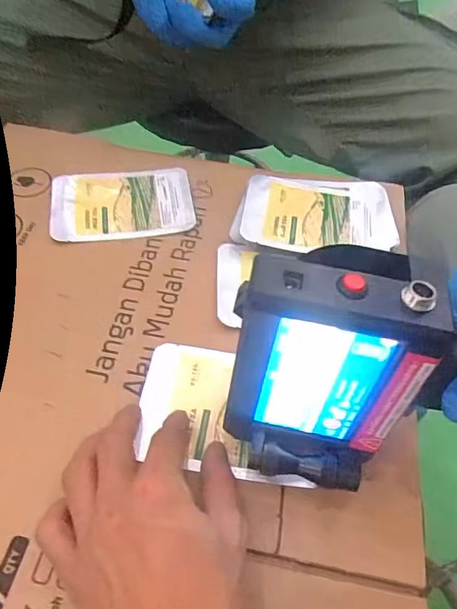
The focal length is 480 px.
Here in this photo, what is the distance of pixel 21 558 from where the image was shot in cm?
27.2

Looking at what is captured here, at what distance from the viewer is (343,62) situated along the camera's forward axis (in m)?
0.543

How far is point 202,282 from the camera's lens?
400mm

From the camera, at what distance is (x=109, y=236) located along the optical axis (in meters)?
0.426

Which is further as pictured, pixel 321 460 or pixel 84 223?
pixel 84 223

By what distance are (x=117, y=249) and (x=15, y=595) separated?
26.2cm

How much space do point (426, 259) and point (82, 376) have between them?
1.009ft

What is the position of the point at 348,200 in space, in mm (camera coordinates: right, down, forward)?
(114, -99, 452)

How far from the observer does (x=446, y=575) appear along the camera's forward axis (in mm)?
612

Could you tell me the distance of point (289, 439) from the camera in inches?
11.07

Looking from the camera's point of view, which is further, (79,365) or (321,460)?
(79,365)

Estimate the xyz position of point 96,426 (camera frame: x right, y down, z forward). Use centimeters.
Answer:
(-8.8, 8.2, 31.8)

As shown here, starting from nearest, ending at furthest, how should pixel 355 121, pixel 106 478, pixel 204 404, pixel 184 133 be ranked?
pixel 106 478, pixel 204 404, pixel 355 121, pixel 184 133

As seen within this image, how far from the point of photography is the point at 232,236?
42.7 centimetres

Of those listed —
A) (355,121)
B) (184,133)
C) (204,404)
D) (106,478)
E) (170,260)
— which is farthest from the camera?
(184,133)

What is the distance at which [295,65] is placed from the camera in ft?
1.856

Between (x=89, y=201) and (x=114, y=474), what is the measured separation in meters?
0.278

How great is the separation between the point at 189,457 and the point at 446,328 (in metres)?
0.182

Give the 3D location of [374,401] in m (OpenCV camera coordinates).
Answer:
(0.075, 0.050, 0.246)

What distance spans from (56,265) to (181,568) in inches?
10.67

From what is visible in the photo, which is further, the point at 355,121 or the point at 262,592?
the point at 355,121

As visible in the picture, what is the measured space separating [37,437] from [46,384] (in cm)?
3.9

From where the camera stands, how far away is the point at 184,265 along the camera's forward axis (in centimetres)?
41.2
